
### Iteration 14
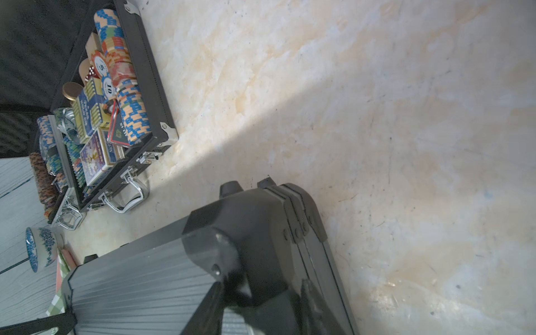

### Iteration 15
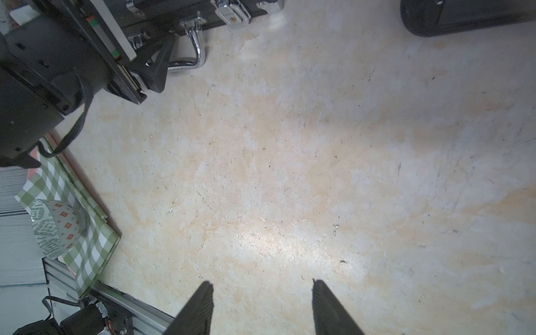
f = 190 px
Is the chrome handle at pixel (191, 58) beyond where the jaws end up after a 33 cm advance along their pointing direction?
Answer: no
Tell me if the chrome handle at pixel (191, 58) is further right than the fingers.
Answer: no
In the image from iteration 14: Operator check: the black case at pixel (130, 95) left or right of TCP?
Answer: left
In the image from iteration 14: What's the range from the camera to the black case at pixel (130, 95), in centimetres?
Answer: 23.1
